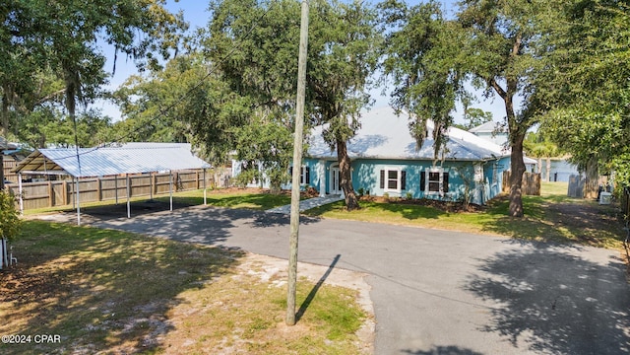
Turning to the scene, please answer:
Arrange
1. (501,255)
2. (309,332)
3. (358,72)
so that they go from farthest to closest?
(358,72), (501,255), (309,332)

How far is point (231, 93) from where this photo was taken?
1360 centimetres

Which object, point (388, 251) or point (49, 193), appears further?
point (49, 193)

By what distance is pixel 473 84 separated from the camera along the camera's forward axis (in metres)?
14.5

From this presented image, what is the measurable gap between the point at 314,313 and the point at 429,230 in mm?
9066

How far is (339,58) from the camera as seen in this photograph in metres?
13.9

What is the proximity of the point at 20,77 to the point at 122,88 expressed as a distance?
1163 inches

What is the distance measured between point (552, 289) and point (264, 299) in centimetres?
647

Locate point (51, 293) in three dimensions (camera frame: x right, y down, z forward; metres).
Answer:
(-5.55, 2.44, 7.82)

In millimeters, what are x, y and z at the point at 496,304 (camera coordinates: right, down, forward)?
(3709, 2583, 7586)

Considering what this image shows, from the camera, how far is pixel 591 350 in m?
5.76

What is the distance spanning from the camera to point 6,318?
6605mm

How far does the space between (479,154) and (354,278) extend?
14.3 meters

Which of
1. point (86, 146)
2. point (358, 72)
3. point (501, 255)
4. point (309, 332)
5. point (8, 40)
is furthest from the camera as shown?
point (86, 146)

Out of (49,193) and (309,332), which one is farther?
(49,193)

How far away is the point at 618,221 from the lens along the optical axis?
1647 centimetres

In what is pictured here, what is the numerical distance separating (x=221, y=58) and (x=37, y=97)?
9.20m

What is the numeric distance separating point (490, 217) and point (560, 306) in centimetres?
1046

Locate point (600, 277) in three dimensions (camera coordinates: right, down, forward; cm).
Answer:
(708, 247, 920)

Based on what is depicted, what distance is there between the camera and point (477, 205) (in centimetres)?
2047

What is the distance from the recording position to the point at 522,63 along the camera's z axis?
1236cm

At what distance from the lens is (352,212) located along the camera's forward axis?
18.5 metres

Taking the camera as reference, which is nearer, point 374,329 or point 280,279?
point 374,329
